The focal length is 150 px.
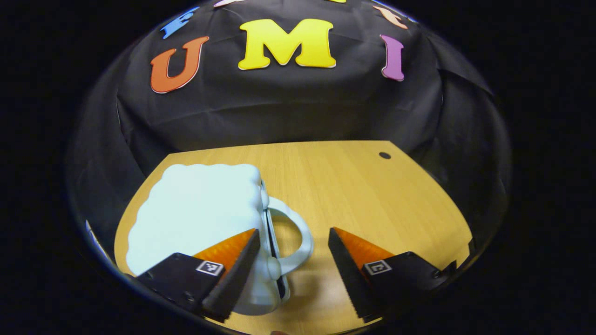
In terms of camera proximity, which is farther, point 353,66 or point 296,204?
point 353,66

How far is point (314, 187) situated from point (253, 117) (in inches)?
13.46

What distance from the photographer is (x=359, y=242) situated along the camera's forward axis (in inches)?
4.15

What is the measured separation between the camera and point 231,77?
362mm

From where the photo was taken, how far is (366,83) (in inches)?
16.37

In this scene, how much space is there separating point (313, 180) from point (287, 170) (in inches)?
3.17

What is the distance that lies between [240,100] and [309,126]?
270mm

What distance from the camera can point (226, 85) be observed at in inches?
14.90

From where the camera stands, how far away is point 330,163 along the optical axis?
443mm

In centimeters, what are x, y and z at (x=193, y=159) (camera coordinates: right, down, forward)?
(-39.7, -4.3, 46.2)

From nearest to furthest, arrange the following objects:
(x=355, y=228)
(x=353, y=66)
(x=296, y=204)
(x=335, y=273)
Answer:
(x=335, y=273)
(x=355, y=228)
(x=296, y=204)
(x=353, y=66)

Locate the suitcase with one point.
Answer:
(200, 214)

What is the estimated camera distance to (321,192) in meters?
0.341

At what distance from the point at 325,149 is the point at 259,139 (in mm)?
247

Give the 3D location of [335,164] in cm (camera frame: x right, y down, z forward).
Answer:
(11.6, -1.5, 43.6)

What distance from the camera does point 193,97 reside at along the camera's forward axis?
0.376m

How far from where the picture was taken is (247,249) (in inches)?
3.90

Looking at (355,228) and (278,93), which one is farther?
(278,93)
